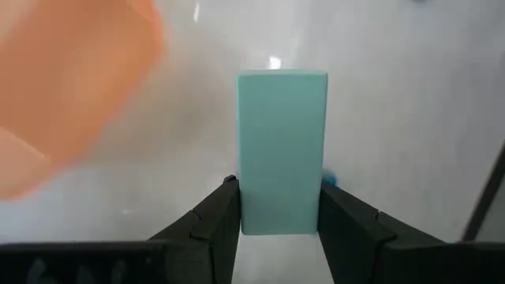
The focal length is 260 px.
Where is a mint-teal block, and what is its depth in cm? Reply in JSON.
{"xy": [281, 95], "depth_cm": 7.8}
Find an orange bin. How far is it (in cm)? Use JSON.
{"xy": [81, 44], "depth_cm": 23.2}
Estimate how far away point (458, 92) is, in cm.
28.5
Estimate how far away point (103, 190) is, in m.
0.261
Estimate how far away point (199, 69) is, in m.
0.250
